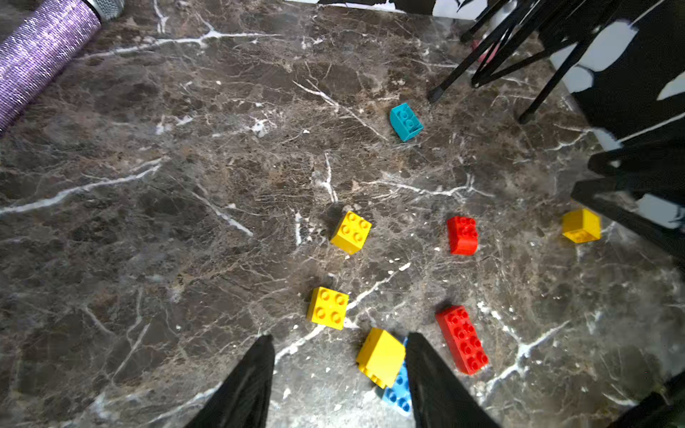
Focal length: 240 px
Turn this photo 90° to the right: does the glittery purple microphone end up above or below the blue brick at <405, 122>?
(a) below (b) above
b
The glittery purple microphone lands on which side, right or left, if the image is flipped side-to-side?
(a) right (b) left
a
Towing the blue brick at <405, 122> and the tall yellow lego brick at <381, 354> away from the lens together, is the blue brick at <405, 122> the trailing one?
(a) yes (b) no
b
